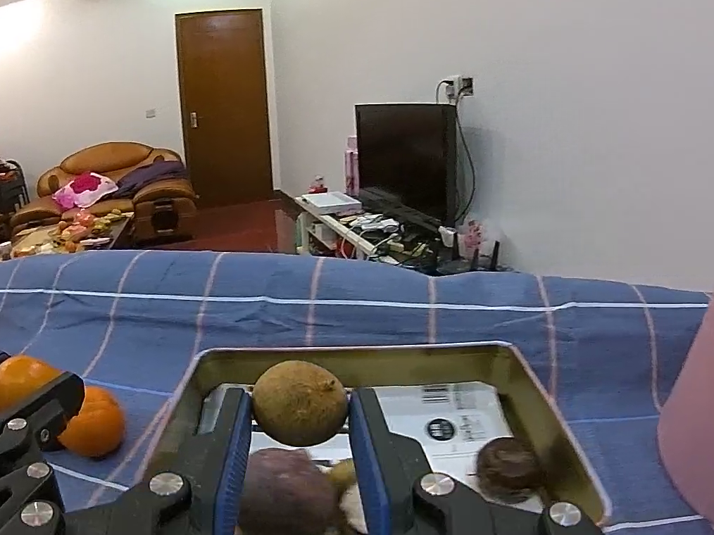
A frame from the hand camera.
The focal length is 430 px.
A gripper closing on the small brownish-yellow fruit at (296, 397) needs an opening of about 0.026m.
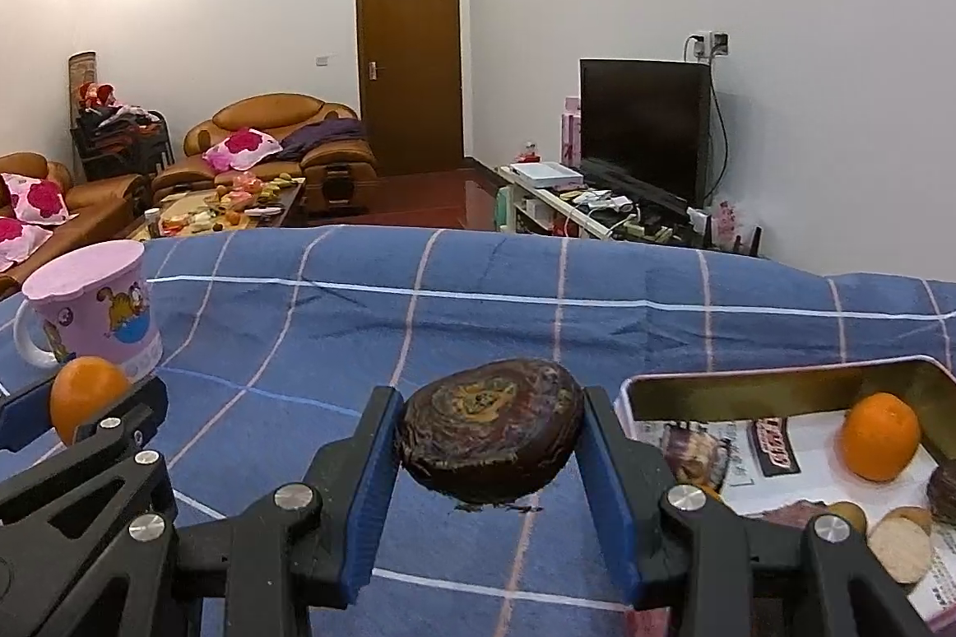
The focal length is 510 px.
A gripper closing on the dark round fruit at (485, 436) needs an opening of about 0.037m.
